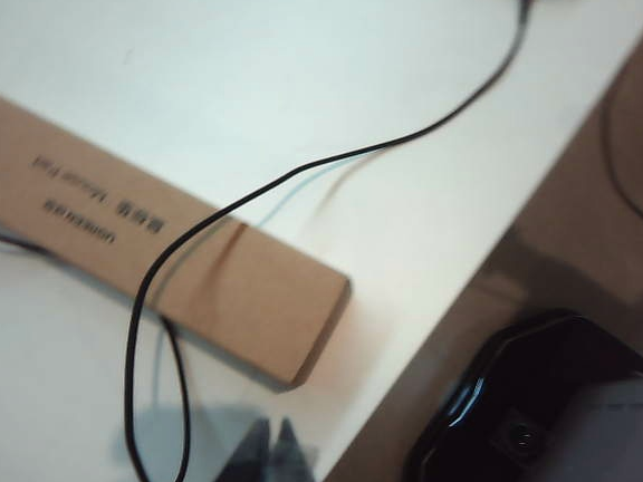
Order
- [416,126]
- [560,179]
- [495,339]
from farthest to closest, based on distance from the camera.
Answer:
[560,179]
[495,339]
[416,126]

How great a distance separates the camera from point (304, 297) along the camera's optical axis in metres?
0.272

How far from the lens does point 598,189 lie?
1.126 meters

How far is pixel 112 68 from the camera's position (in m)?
0.382

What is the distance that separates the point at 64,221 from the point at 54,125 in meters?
0.061

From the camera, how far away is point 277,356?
10.47 inches

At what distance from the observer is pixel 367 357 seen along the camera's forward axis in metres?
0.325

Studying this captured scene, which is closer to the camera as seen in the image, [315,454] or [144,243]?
[144,243]

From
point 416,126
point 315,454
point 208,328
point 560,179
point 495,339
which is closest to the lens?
point 208,328

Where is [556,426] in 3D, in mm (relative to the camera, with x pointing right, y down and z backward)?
(394, 312, -857)

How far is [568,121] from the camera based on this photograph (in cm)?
36.2

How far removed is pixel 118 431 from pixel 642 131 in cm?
125.0

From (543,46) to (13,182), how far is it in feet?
1.212

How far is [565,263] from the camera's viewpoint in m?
1.092

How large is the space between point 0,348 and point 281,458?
12.61 inches

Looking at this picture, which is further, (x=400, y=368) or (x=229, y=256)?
(x=400, y=368)

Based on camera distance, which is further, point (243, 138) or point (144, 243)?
point (243, 138)

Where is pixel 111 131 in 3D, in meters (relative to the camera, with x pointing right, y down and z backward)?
(-0.153, -0.080, -0.369)

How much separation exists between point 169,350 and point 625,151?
1.161 m

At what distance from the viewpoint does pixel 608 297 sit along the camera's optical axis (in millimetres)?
1072

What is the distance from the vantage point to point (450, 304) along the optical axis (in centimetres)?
33.1

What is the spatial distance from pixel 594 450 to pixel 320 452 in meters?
0.531

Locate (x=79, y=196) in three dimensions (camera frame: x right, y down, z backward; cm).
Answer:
(-13.7, -2.5, -28.9)
